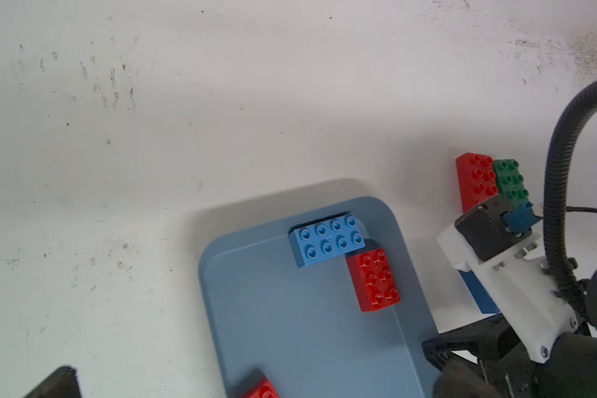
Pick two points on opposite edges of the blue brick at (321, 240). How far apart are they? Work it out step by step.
True size ≈ 6.6 cm
Opposite edges: (292, 249), (359, 230)
Size in pixels = √((359 - 292)² + (249 - 230)²) = 70 px
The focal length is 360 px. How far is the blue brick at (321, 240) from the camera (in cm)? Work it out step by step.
Depth = focal length × true size / size in pixels = 360 × 6.6 / 70 = 33.9 cm
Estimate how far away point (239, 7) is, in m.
0.424
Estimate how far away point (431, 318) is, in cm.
32.8
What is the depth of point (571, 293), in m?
0.215
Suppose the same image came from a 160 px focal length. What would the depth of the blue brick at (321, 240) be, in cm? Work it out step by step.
Depth = focal length × true size / size in pixels = 160 × 6.6 / 70 = 15.1 cm
